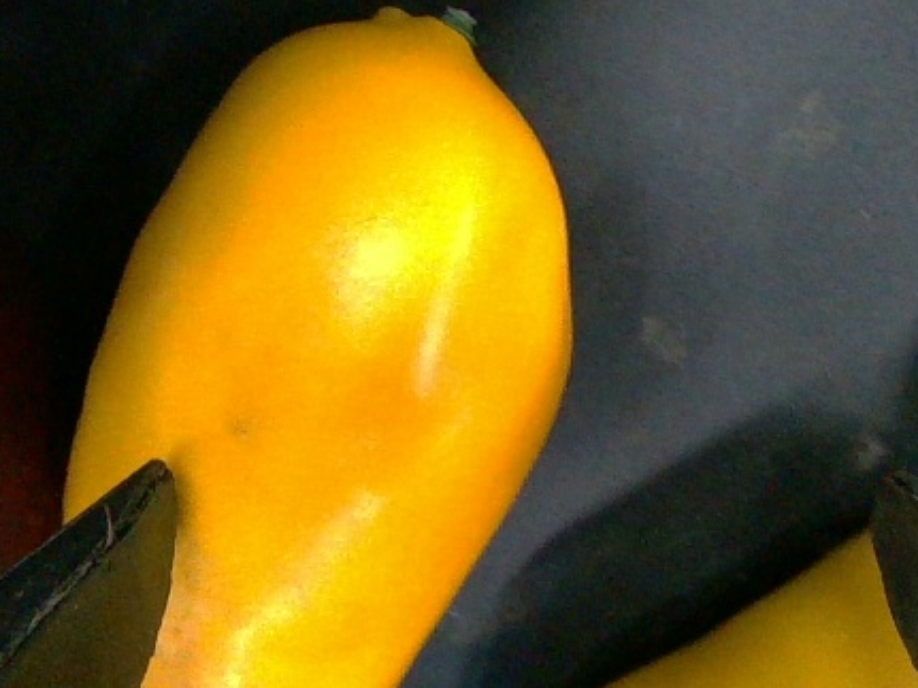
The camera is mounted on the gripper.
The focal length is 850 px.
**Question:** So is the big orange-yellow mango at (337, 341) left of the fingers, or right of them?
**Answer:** For the big orange-yellow mango at (337, 341), it's left.

